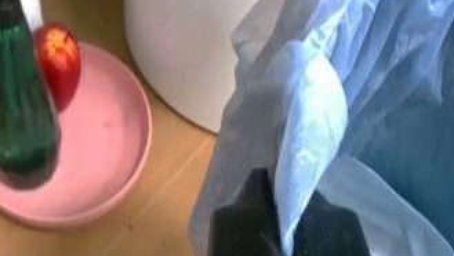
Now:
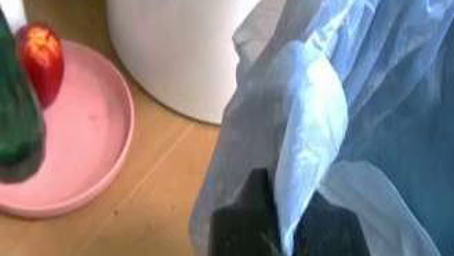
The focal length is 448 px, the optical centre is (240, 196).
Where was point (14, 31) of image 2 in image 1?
[32, 32]
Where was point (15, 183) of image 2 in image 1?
[27, 190]
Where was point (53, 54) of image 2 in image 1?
[70, 57]
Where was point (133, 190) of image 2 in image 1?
[148, 202]
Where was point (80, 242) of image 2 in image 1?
[94, 255]
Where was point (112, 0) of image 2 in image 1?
[131, 4]
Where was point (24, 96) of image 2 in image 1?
[40, 100]
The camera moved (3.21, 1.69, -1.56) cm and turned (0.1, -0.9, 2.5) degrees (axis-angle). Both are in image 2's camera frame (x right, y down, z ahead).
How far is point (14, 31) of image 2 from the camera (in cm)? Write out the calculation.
Match in image 1: (32, 32)
Lens distortion: small, but non-square pixels can throw off triangulation
Depth by eye: about 55.3 cm
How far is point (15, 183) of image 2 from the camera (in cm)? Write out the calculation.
Match in image 1: (27, 190)
Lens distortion: small
Without the rotation = (27, 190) rotated by (-0.1, 0.9, -2.5) degrees = (36, 200)
Disparity in x = 36 - 15 = 21 px
Pixels from centre = 36 - 240 = -204 px
Depth = (focal length * move right - pixels from centre * move ahead) / disparity = (448 * 3.21 - (-204) * (-1.56)) / 21 = (1438.08 - 318.24) / 21 = 1119.84 / 21 = 53.3 cm
